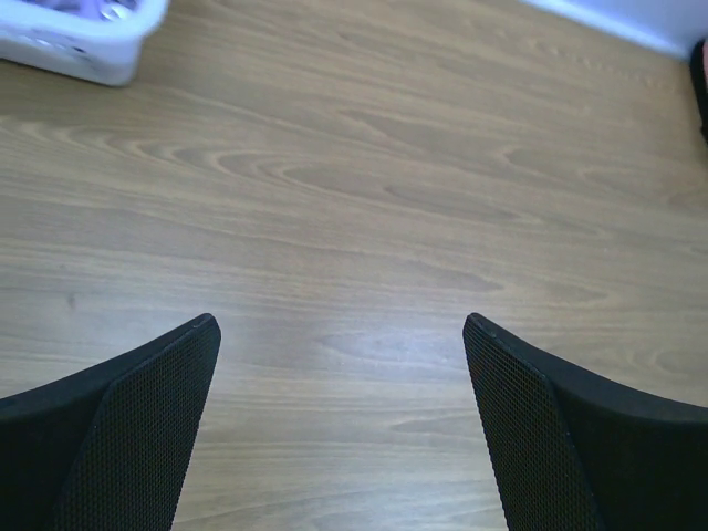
Q1. How far from the camera would you say the spot at column 70, row 444 is? I need it in cm. Reply in plain English.
A1. That's 7.4 cm.

Q2. Judge whether the spot at column 615, row 18 lies more than 100 cm away from the camera. Yes or no?
A2. No.

Q3. Which is closest to the camera between the counter seen at column 365, row 199 and the spot at column 305, row 372? Reply in plain English.
A3. The spot at column 305, row 372 is in front.

